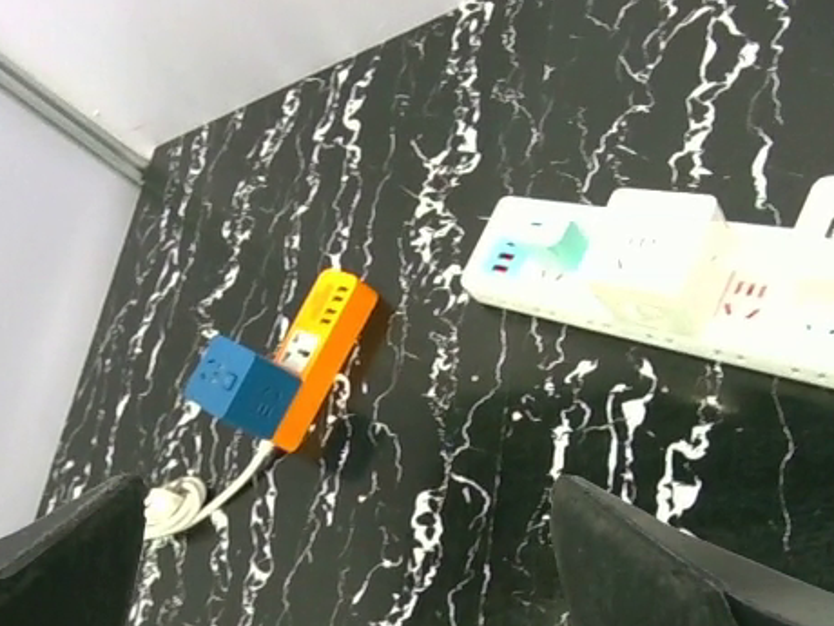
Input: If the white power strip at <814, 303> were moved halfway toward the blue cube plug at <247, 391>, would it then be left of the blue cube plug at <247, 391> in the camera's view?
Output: no
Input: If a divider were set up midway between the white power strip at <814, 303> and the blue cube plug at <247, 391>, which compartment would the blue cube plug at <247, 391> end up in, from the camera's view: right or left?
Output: left
